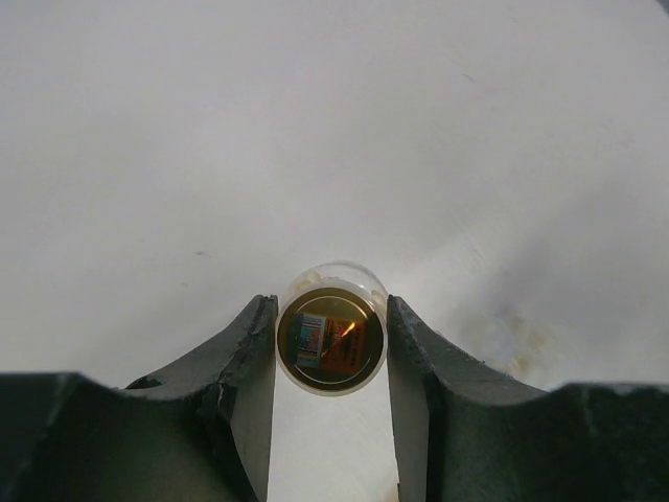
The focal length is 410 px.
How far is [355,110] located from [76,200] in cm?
25.3

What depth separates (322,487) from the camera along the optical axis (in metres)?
0.315

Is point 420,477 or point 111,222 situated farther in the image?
point 111,222

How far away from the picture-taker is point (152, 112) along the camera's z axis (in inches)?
13.84

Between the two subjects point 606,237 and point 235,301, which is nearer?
point 235,301

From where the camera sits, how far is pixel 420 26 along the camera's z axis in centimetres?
42.0

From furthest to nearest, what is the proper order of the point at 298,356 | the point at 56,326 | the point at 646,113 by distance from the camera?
the point at 646,113 > the point at 56,326 > the point at 298,356

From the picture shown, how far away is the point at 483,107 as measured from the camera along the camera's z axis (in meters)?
0.414

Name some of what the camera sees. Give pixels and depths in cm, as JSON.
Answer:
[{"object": "vial", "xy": [331, 340], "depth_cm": 14.0}]

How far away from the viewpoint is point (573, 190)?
16.25 inches

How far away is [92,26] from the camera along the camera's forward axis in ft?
1.174

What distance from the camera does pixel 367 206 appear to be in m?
0.369

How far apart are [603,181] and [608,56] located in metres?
0.155

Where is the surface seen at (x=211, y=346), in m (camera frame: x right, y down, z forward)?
(-0.029, 0.021, 0.096)

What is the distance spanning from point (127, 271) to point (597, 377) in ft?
1.390

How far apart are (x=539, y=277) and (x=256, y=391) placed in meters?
0.362

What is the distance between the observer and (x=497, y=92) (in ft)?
1.380

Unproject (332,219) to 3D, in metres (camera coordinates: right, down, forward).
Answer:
(-0.002, -0.032, 0.361)
